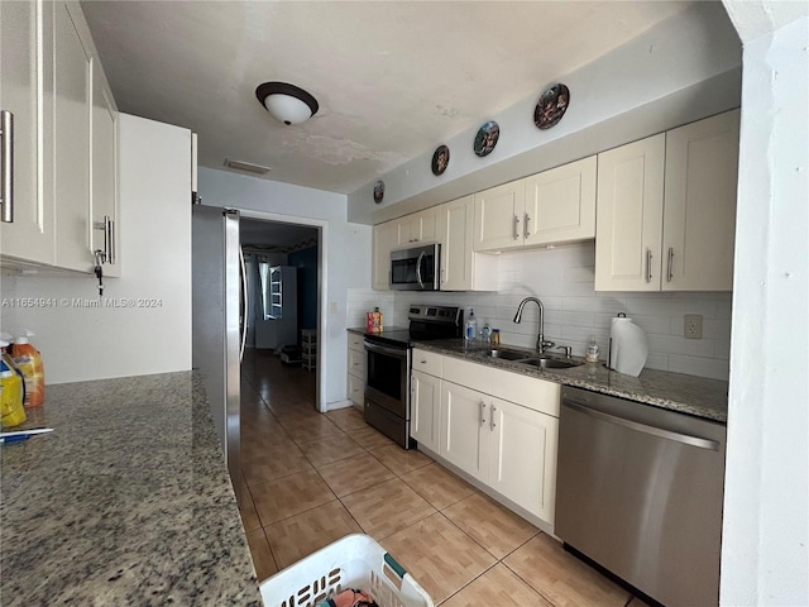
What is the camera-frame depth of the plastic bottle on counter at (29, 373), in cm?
112.6
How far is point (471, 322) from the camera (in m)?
2.894
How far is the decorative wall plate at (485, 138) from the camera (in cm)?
199.3
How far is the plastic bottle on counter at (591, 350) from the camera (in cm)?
201.6
